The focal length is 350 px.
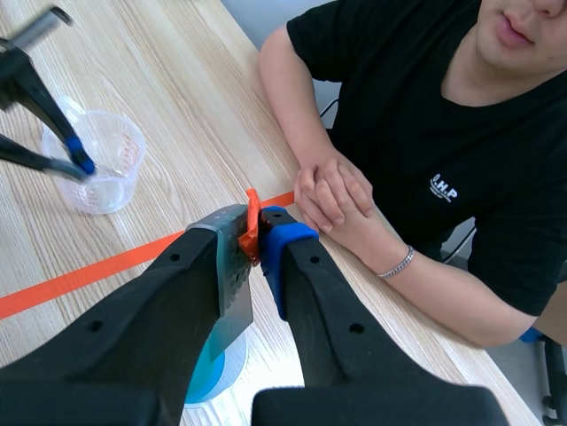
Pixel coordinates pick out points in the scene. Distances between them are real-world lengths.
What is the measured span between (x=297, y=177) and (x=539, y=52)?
322 millimetres

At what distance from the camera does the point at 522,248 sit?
0.48 m

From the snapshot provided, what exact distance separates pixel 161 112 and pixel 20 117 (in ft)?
0.56

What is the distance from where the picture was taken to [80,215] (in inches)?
15.36

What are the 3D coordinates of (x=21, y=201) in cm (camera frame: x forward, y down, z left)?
(37.2, -1.1, 29.1)

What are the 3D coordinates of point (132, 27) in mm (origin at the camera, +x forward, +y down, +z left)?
(583, -311, 266)

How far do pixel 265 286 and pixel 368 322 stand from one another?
37.9cm

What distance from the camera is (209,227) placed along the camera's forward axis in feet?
0.35

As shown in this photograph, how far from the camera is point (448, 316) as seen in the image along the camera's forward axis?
50.1 cm

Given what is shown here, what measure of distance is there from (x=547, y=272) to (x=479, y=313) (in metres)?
0.11

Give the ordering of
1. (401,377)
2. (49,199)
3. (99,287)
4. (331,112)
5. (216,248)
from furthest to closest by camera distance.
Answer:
(331,112), (49,199), (99,287), (216,248), (401,377)

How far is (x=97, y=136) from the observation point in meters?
0.39

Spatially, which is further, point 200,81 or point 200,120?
point 200,81

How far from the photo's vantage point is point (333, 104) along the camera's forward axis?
90.1 centimetres

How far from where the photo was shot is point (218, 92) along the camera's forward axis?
0.59 meters

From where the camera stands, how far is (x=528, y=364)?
1590 millimetres

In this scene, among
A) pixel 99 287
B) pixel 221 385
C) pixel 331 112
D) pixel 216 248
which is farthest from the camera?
pixel 331 112

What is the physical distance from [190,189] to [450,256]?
64.3cm

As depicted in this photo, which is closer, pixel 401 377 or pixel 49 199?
pixel 401 377

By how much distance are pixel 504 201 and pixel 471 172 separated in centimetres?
6.2

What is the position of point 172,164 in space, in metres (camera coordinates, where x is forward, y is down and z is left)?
(0.477, -0.064, 0.160)

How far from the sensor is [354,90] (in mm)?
601

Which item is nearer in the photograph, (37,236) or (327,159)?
(37,236)
